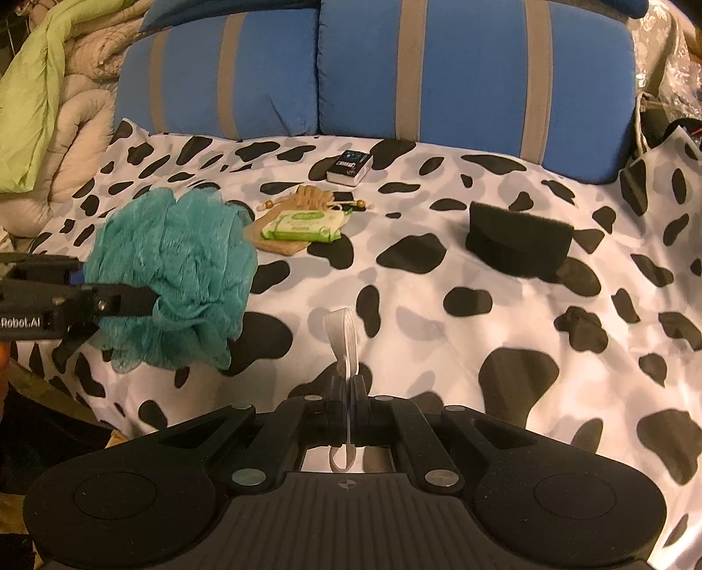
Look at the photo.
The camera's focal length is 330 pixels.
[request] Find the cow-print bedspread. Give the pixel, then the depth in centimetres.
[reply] (504, 307), 29cm
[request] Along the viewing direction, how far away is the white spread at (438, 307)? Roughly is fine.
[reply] 31cm.
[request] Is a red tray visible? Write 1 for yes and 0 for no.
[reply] 0
